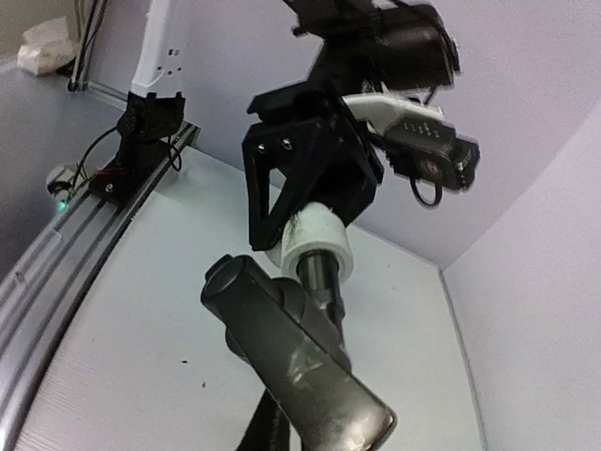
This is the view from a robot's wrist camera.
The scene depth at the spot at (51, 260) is thirteen inches.
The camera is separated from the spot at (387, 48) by eight inches.
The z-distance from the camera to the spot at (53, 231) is fourteen inches.
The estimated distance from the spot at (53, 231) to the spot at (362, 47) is seventeen inches.
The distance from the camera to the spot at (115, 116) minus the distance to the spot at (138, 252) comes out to six inches.
